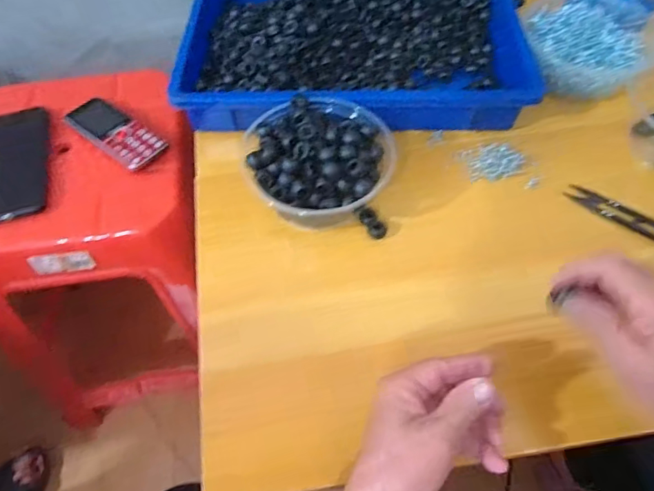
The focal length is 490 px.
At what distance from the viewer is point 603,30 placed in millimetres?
560

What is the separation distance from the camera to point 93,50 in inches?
26.23

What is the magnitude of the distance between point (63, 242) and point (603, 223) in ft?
1.760

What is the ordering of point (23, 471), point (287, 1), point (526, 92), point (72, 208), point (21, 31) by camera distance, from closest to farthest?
1. point (526, 92)
2. point (72, 208)
3. point (287, 1)
4. point (21, 31)
5. point (23, 471)

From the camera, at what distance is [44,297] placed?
32.20 inches

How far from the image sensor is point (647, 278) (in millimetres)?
301

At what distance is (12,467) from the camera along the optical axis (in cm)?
78.6

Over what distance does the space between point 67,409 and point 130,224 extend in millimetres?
506

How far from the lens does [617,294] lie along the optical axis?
304mm

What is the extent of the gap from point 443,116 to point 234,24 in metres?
0.271

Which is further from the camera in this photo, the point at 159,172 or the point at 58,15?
the point at 58,15

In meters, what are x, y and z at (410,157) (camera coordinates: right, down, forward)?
(0.086, -0.092, 0.512)

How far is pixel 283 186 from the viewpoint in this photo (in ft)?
1.371

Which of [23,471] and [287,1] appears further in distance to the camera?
[23,471]

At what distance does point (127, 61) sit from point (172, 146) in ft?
0.751

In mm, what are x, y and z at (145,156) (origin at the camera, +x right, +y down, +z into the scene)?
(-203, -99, 532)

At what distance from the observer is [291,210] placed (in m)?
0.418

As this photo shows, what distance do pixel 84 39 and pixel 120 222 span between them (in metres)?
0.317

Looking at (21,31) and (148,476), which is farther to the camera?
(148,476)

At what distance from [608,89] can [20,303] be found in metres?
0.901

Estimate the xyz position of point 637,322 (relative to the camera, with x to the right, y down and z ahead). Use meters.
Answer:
(0.184, 0.045, 0.299)

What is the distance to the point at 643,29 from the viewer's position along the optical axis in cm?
56.1

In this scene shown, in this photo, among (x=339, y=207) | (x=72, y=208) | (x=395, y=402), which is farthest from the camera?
(x=72, y=208)
